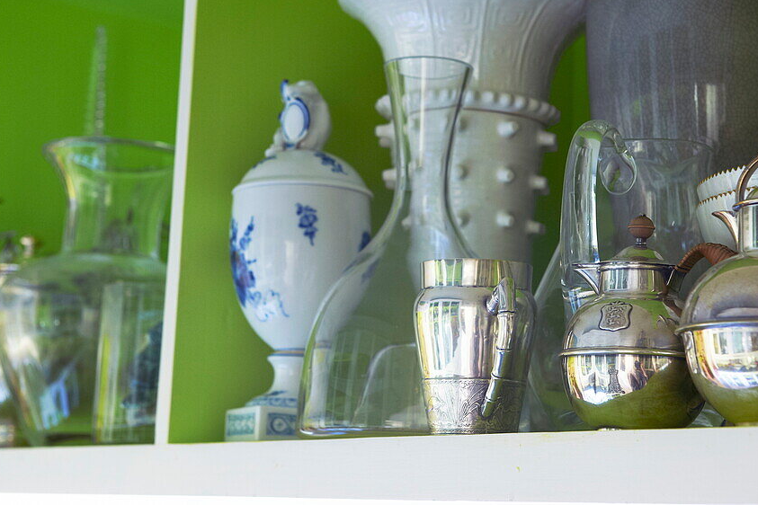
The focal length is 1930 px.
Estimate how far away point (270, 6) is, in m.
1.531
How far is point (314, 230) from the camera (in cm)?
144.2
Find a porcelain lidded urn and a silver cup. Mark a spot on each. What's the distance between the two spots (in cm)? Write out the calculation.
Porcelain lidded urn: pixel (289, 250), depth ~ 143.5 cm
Silver cup: pixel (475, 344), depth ~ 120.1 cm
Gap in the image plane ~ 13.7 cm
Depth gap = 143.5 - 120.1 = 23.4 cm
Total distance = sqrt(gap in the image plane**2 + depth gap**2) = sqrt(13.7**2 + 23.4**2) = 27.1 cm
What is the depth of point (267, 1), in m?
1.530
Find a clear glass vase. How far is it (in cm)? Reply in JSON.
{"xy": [387, 273], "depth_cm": 132.6}
